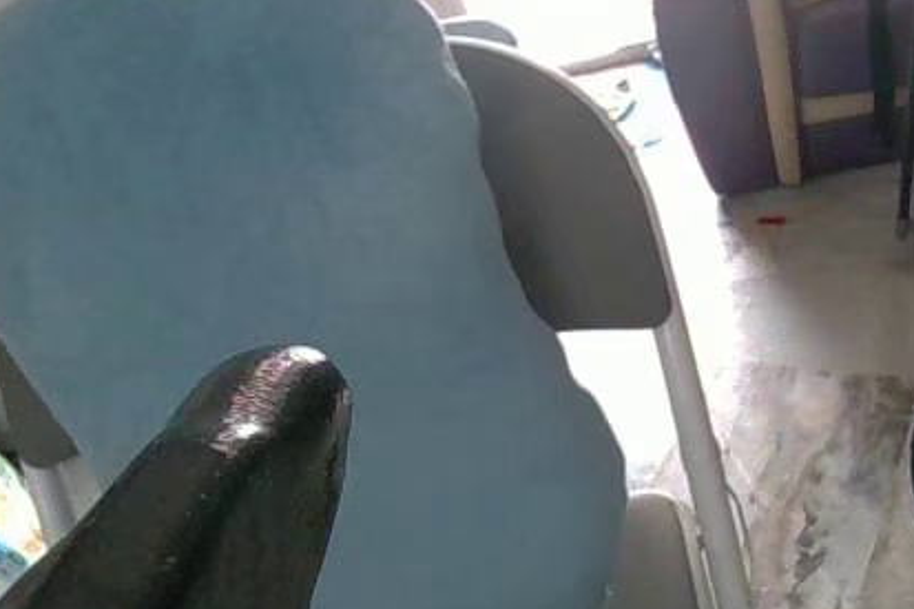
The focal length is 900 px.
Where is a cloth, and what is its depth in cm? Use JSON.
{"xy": [211, 136], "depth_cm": 43.6}
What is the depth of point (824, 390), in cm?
119.4
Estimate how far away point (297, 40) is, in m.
0.429
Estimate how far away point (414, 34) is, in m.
0.433
